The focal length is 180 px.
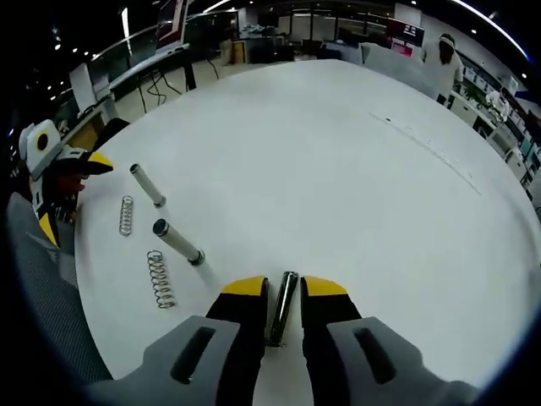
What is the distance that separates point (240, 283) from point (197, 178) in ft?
0.48

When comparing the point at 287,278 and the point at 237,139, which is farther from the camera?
the point at 237,139

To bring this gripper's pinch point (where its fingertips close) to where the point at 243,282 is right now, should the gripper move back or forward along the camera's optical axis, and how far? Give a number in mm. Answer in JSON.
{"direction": "back", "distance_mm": 26}

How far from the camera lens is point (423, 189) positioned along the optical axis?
0.594ft

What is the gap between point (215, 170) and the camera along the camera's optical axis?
0.669 ft

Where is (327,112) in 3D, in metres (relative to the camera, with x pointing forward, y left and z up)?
(0.295, -0.094, 0.165)

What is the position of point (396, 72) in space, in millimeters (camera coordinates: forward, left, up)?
(673, -703, 761)

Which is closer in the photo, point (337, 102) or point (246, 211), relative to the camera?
point (246, 211)

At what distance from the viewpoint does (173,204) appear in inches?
6.91

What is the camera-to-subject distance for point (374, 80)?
0.50m

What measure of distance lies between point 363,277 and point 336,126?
23.1 cm

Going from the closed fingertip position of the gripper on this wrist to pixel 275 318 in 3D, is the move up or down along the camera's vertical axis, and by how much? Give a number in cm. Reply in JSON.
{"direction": "down", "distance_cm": 1.9}

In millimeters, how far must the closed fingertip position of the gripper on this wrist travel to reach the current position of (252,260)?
31

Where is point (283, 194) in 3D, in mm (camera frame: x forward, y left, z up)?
(179, -7, 7)

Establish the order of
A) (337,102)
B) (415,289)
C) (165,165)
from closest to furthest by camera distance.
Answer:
(415,289), (165,165), (337,102)

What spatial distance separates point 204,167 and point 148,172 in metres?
0.10

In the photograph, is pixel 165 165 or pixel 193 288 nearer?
pixel 193 288

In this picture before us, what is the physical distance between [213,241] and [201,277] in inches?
1.36

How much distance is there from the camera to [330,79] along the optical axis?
0.45 m

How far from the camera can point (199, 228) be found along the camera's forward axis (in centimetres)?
15.7

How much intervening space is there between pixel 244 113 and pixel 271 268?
269 mm

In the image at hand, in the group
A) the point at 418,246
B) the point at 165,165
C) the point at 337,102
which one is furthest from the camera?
the point at 337,102

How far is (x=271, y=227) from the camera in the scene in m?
0.16

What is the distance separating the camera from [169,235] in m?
0.10

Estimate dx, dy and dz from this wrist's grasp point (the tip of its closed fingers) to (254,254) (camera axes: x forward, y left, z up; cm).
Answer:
(1.6, 2.3, 1.8)

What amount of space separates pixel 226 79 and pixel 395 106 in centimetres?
50.2

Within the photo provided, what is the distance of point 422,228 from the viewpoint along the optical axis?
5.80 inches
